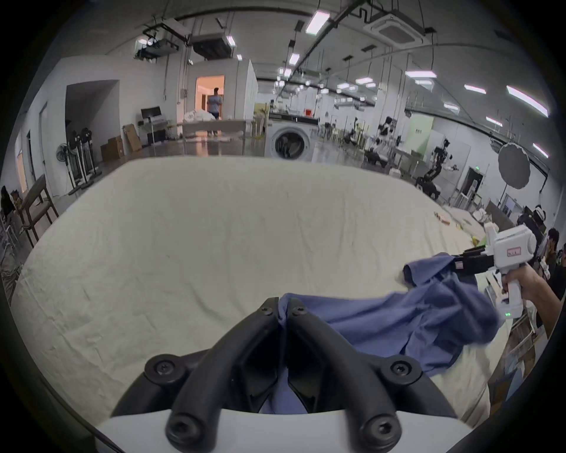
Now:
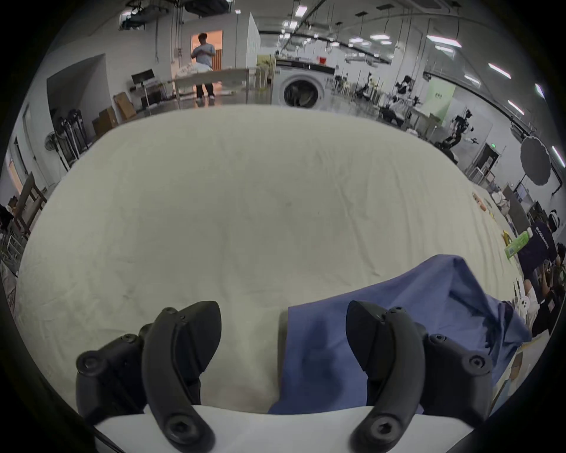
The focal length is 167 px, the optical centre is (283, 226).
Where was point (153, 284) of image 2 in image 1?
[193, 250]
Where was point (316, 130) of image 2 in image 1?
[294, 177]
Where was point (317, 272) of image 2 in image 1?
[283, 247]
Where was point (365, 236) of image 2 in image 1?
[314, 234]
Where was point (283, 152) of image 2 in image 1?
[270, 192]
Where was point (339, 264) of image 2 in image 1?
[296, 245]
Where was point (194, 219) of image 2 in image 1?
[218, 223]
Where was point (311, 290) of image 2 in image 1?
[279, 254]
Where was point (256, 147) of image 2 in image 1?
[253, 189]
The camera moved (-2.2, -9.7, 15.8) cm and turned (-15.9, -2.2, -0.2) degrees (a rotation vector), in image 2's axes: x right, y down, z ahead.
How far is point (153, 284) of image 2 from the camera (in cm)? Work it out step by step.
Match in image 1: (193, 250)
Lens distortion: too large to triangulate
Estimated depth ≈ 13.3 cm
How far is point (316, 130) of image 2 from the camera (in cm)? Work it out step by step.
Match in image 1: (294, 177)
Lens distortion: too large to triangulate
Estimated depth ≈ 40.8 cm
